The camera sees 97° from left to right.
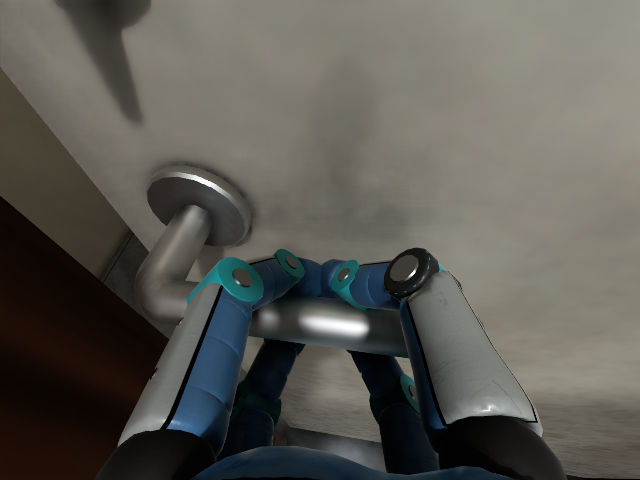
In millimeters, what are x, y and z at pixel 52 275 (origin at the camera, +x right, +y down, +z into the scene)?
(-125, 17, 131)

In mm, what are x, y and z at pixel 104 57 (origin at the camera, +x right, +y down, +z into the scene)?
(-74, -63, 97)

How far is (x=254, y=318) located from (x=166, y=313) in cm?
3.3

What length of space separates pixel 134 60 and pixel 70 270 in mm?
107

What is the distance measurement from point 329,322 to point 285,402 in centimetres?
56.9

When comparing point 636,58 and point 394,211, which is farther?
point 394,211

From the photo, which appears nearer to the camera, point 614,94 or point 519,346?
point 614,94

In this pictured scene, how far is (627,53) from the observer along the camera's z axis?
7.6 centimetres

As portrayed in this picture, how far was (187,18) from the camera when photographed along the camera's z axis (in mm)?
84

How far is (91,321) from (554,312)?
27.3 cm

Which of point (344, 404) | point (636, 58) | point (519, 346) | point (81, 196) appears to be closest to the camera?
point (636, 58)

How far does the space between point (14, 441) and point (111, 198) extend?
0.372 feet

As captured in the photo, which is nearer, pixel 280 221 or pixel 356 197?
pixel 356 197

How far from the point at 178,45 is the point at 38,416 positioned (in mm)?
167

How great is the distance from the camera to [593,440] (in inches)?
17.13

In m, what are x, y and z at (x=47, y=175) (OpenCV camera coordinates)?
(-1.036, -0.245, 1.067)

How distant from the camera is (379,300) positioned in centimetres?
8.2

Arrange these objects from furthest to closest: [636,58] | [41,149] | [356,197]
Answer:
[41,149] > [356,197] > [636,58]

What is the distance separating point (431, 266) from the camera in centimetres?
6.9

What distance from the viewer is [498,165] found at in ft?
0.35

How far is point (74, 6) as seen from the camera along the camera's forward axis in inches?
3.39

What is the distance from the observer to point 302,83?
94mm

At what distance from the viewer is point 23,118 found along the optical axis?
3.219ft
